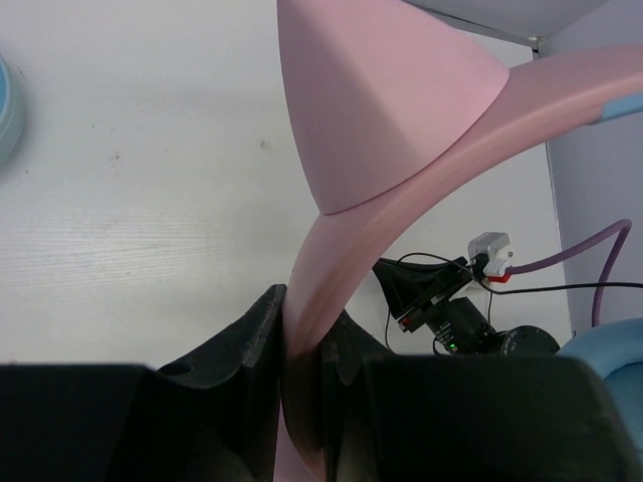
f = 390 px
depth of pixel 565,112 0.074m.
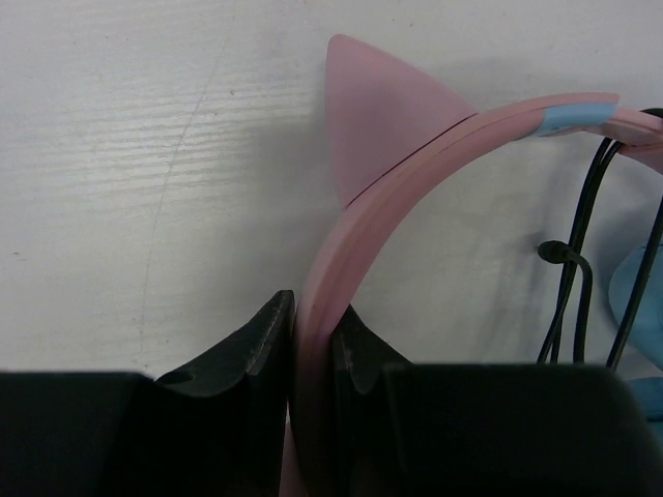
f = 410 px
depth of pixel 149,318 0.159m.
